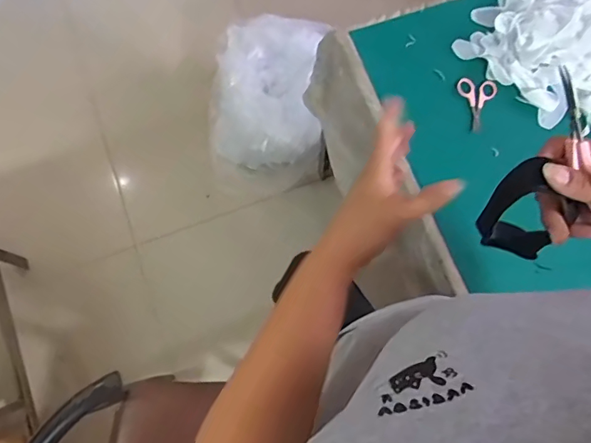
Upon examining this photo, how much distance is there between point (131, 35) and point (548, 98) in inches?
67.98

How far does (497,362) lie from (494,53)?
32.39 inches

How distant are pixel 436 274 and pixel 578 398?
2.042 feet

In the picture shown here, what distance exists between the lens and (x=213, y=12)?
1985 mm

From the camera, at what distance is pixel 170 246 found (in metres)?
1.735

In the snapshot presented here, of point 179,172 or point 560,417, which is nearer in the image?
point 560,417

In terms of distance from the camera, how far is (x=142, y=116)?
1948 millimetres

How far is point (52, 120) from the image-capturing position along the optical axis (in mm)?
1995

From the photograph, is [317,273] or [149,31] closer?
[317,273]

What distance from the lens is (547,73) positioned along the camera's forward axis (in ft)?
2.960

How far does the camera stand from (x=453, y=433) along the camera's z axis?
8.36 inches

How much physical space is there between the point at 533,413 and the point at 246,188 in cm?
147.7

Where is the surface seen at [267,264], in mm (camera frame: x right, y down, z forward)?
(-104, 156, 1753)

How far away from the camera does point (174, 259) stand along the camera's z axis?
173.0 centimetres

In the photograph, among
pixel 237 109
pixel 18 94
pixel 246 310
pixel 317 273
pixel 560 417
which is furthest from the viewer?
pixel 18 94

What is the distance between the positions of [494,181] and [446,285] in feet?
0.674

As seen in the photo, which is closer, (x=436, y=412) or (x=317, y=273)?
(x=436, y=412)

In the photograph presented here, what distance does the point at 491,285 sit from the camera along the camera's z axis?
812 millimetres

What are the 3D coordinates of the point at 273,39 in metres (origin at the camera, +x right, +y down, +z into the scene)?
(-0.066, -0.560, 1.476)

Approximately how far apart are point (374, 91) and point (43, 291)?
1.298 m

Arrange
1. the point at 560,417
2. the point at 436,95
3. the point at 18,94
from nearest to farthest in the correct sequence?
the point at 560,417 → the point at 436,95 → the point at 18,94

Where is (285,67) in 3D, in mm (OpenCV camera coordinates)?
(-32, -478, 1491)

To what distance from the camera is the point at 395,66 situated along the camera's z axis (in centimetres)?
91.6
